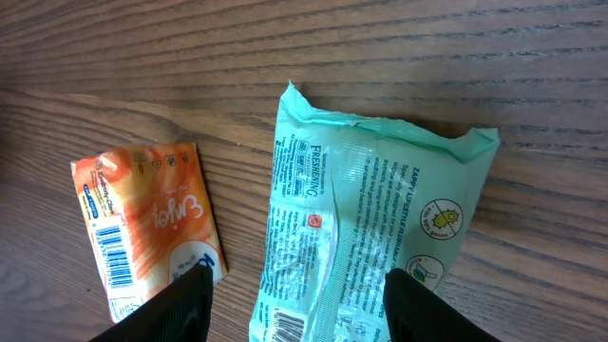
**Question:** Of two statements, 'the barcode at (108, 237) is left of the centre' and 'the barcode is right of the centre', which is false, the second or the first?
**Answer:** the second

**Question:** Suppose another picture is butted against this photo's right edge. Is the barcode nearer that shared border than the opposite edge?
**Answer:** no

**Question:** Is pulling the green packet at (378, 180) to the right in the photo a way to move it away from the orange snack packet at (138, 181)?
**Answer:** yes

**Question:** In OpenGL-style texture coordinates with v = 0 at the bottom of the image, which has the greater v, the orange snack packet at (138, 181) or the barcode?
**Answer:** the orange snack packet

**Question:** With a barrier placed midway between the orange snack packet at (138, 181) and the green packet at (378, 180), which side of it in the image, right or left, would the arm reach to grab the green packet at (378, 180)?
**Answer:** right

